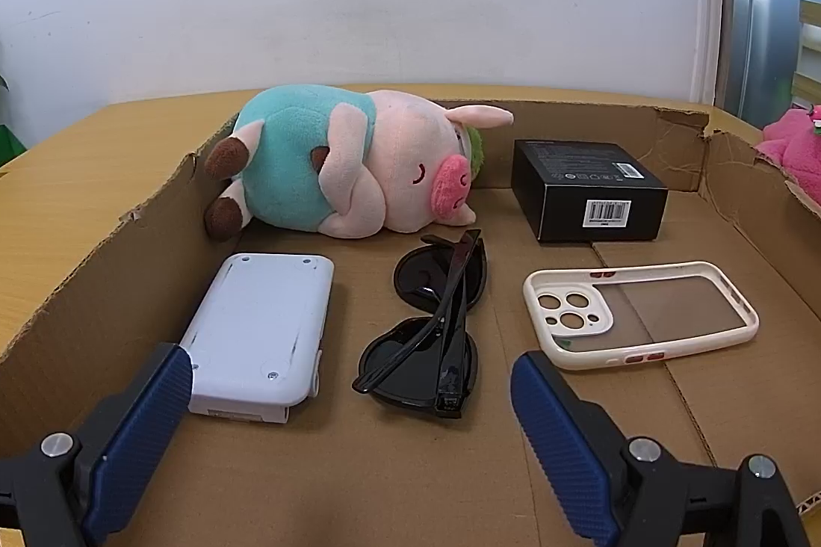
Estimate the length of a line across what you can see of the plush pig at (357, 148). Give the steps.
Physical size ~ 9.4 cm
Opposite edges: (357, 94), (359, 237)
Size in pixels = sqrt((359 - 357)**2 + (237 - 94)**2) = 143 px
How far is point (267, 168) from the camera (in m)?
0.275
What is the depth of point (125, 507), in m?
0.066
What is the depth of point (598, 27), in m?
0.765
